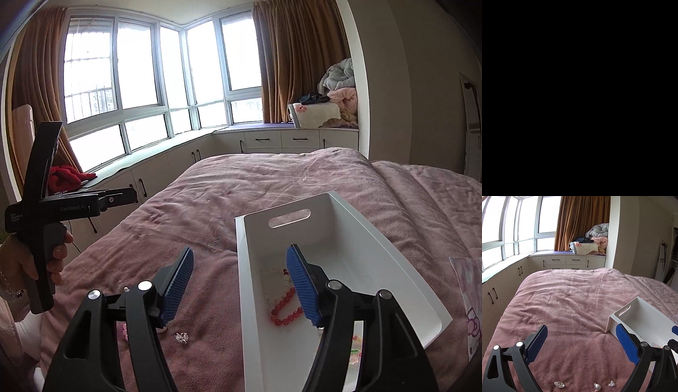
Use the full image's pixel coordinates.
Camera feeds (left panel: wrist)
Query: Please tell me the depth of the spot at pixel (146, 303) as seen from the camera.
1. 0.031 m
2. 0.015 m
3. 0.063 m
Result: 3. 0.063 m
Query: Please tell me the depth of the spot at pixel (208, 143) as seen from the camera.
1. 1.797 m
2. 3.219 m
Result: 1. 1.797 m
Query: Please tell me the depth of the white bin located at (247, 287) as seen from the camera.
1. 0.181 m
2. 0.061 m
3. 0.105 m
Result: 1. 0.181 m
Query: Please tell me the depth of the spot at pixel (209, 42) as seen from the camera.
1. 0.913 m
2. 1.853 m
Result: 2. 1.853 m
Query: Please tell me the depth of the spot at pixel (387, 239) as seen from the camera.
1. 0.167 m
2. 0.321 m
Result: 1. 0.167 m
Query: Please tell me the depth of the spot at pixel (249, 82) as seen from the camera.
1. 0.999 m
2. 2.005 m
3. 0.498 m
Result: 2. 2.005 m
